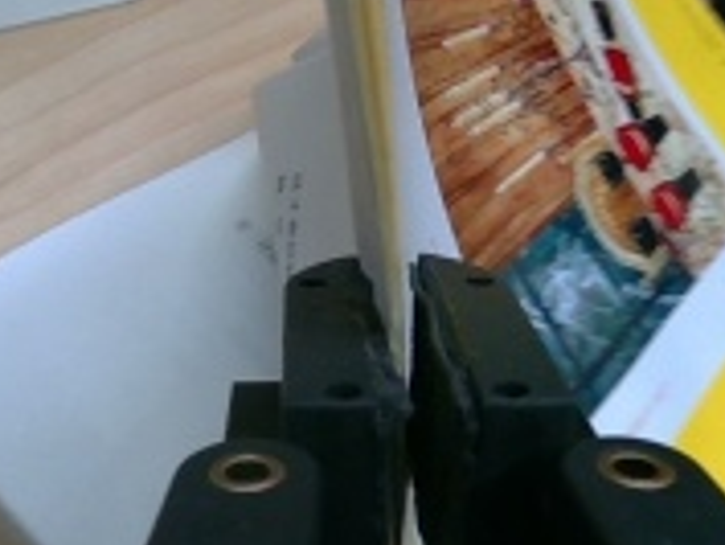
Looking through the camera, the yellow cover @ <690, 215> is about 8.6 inches away.
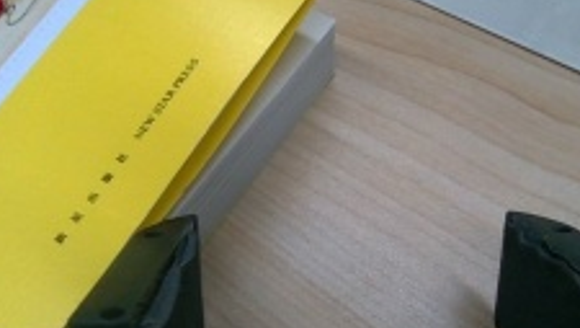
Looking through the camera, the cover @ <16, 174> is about 3.8 inches away.
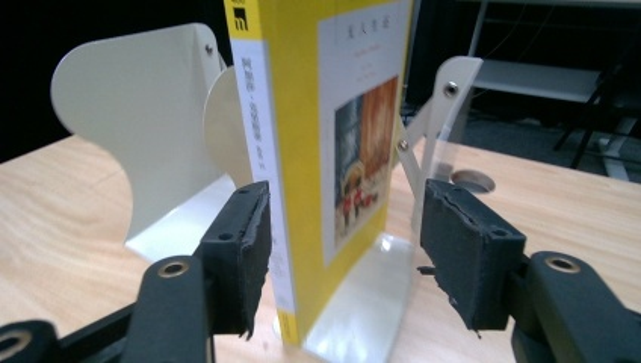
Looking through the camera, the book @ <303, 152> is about 6.6 inches away.
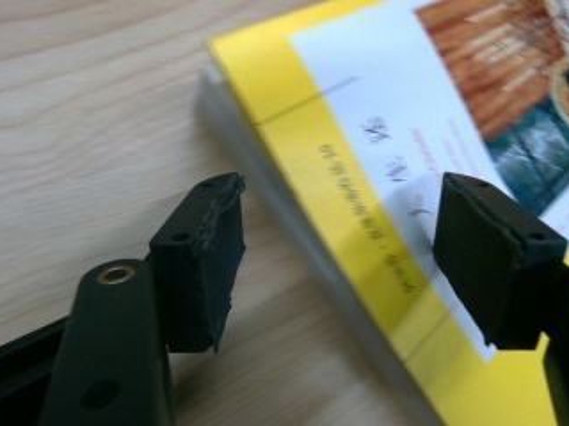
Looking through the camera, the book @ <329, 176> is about 4.1 inches away.
